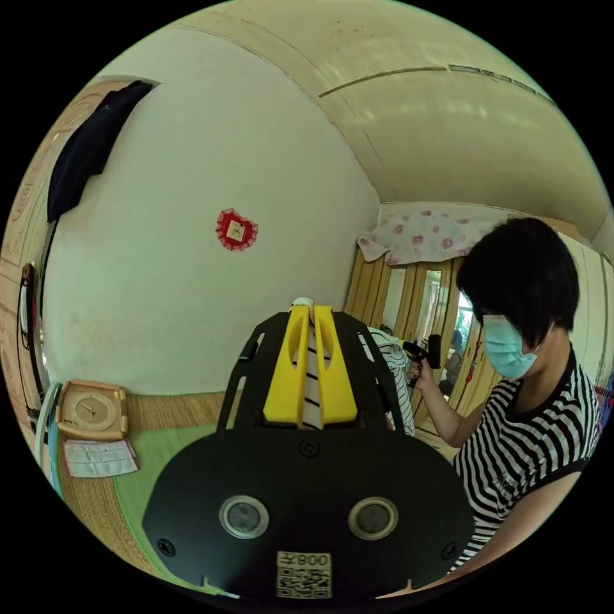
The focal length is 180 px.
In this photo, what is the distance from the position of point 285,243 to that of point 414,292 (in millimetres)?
1842

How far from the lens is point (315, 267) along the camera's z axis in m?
2.037

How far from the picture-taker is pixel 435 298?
2.084m

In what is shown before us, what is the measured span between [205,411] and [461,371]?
2.835m

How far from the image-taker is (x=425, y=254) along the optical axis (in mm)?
2099

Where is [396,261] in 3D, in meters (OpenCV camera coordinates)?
(1.265, -0.734, 2.343)

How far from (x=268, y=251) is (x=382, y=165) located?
271.7 cm

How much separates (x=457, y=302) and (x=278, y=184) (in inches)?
99.92

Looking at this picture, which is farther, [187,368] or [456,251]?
[456,251]

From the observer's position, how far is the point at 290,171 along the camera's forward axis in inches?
56.89

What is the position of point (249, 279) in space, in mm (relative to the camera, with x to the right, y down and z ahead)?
(-479, -275, 1421)

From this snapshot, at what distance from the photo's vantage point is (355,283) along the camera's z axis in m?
2.696

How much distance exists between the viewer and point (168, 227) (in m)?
0.866

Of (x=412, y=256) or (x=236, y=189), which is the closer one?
(x=236, y=189)

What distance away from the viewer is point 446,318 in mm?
1972

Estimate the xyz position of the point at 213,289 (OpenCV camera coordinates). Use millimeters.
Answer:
(-694, -170, 1208)

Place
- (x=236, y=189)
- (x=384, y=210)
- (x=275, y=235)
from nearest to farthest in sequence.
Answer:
(x=236, y=189) → (x=275, y=235) → (x=384, y=210)

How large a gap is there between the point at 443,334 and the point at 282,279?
2147 millimetres

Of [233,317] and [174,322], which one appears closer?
[174,322]

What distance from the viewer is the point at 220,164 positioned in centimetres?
97.3

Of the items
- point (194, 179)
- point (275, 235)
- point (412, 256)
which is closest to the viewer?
point (194, 179)

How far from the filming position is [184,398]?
3.612 ft

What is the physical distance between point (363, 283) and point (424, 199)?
7.782ft
